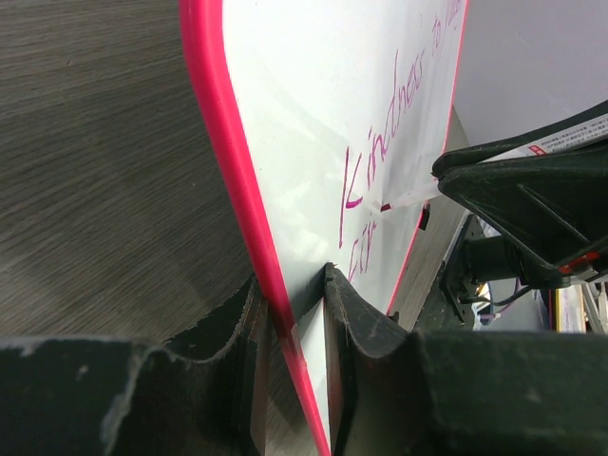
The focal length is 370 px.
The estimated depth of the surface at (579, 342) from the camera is 3 cm.
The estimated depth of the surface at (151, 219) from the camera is 22 cm.
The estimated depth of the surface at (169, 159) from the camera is 24 cm.
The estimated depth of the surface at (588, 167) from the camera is 16 cm.
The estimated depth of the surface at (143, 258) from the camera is 22 cm.
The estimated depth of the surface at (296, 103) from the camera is 10 cm.
